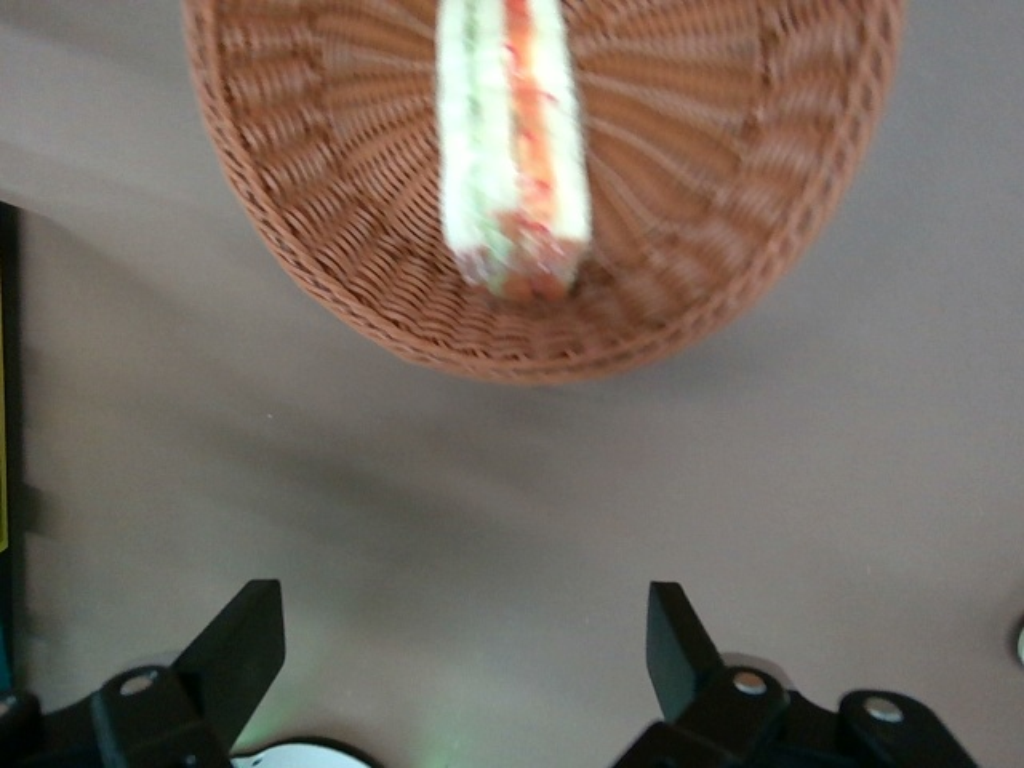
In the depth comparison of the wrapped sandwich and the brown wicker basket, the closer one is the wrapped sandwich.
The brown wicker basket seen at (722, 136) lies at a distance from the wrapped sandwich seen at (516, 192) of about 139 millimetres.
